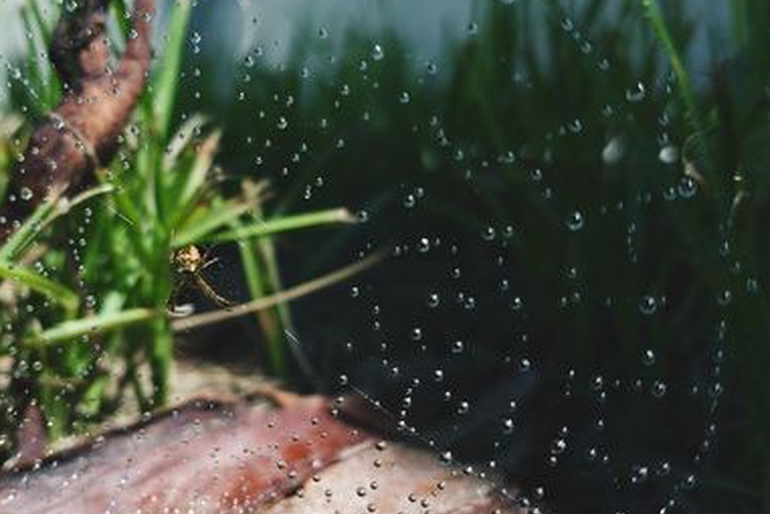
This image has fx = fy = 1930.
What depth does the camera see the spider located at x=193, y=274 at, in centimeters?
31.5 centimeters

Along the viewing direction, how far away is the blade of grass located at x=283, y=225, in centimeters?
32.8 centimeters

